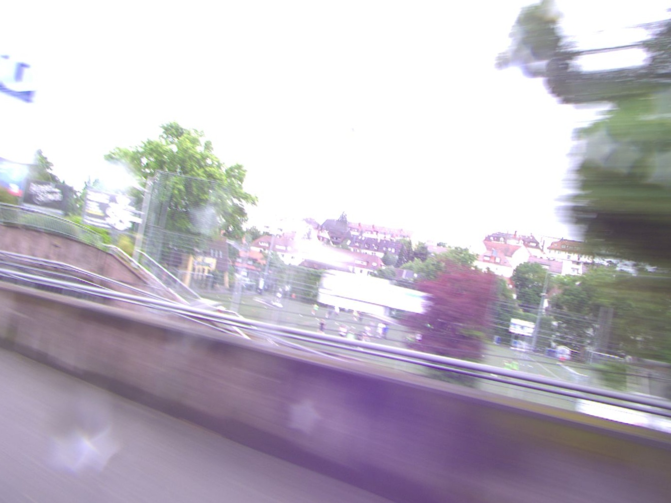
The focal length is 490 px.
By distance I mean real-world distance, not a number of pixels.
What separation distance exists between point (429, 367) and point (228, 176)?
166ft

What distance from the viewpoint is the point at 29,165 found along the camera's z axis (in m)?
7.87

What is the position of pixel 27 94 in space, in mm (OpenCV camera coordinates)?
(-4467, -2186, 7769)

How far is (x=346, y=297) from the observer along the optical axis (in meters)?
24.5

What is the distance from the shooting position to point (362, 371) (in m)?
23.6

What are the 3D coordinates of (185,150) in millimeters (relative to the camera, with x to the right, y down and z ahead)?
(-15969, -10345, 55586)

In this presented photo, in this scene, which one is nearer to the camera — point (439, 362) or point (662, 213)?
point (662, 213)

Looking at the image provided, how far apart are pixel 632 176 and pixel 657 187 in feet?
0.68

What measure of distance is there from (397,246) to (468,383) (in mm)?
7196

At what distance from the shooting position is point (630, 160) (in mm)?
2742

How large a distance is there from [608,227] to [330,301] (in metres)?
22.0

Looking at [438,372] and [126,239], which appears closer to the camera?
[438,372]

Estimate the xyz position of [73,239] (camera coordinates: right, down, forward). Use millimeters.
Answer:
(-11724, -482, 23408)

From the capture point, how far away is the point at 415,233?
78.5 ft

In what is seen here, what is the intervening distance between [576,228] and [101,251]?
2916 centimetres

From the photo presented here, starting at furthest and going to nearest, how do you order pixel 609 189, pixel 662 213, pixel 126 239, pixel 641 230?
pixel 126 239 → pixel 641 230 → pixel 609 189 → pixel 662 213

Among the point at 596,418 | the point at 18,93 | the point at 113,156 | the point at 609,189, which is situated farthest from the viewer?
the point at 113,156

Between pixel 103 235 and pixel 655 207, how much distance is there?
98.7 feet

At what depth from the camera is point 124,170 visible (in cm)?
5949

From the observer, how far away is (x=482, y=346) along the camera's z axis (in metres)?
22.6

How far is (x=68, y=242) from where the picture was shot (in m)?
22.7

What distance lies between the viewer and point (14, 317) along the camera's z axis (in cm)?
637

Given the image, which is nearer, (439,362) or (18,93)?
(18,93)
